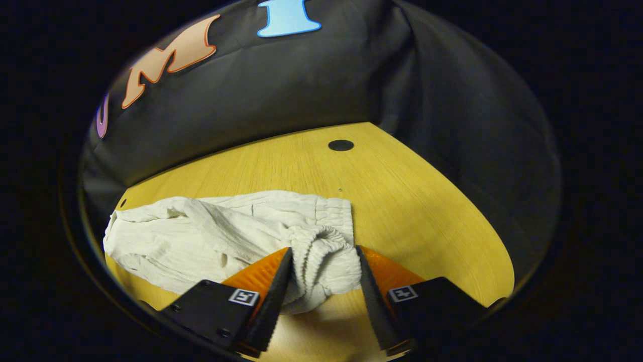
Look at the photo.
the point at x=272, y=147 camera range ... 35.9 centimetres
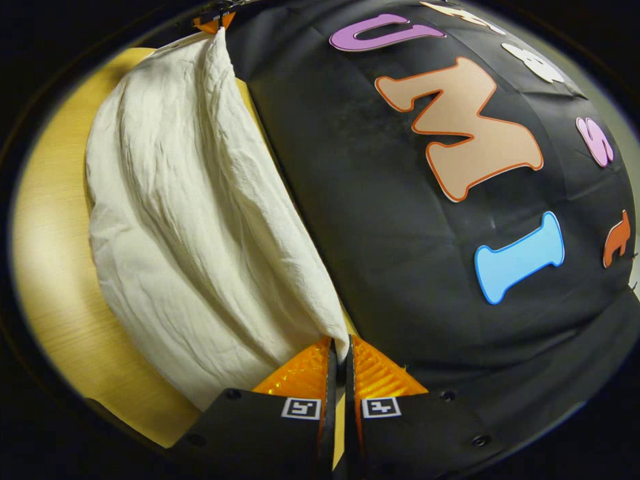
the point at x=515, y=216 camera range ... 36.1 centimetres
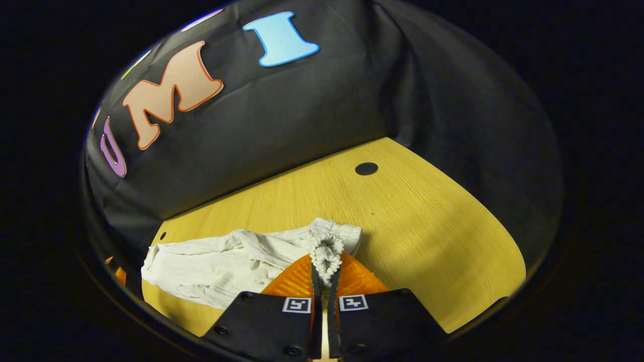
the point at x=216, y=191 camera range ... 44.5 centimetres
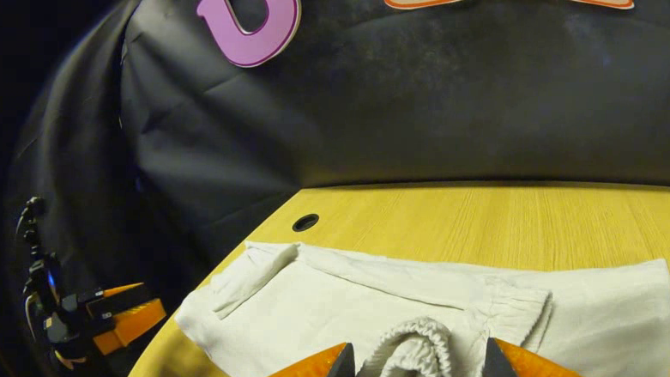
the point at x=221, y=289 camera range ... 39.2 centimetres
